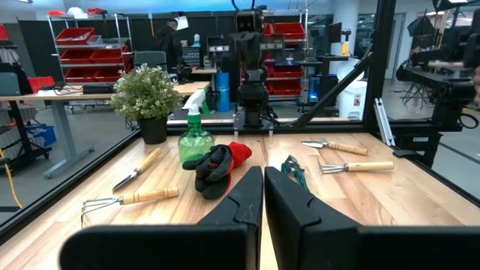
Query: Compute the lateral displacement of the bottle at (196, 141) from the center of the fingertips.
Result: Left 11 cm.
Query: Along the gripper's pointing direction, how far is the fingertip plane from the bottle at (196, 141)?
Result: 39 cm.
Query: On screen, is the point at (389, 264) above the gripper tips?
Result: No.
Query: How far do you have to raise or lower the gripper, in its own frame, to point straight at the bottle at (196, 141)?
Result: Down 13 cm.
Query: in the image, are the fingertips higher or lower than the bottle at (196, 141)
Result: Lower.
